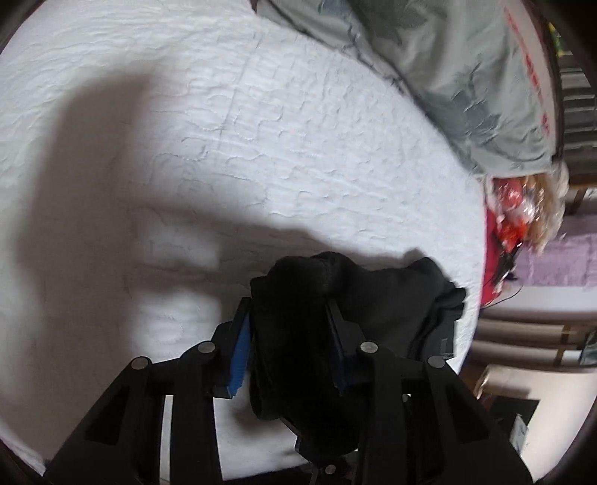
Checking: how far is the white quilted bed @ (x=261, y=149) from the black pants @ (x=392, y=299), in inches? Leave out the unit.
5.6
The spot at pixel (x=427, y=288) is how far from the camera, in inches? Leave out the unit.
7.4
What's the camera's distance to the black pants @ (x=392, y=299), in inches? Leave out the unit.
6.3
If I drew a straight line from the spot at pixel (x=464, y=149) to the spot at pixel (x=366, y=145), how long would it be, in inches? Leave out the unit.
13.6
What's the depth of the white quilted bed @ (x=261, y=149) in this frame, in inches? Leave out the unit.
5.4
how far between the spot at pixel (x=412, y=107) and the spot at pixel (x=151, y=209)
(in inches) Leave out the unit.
14.9
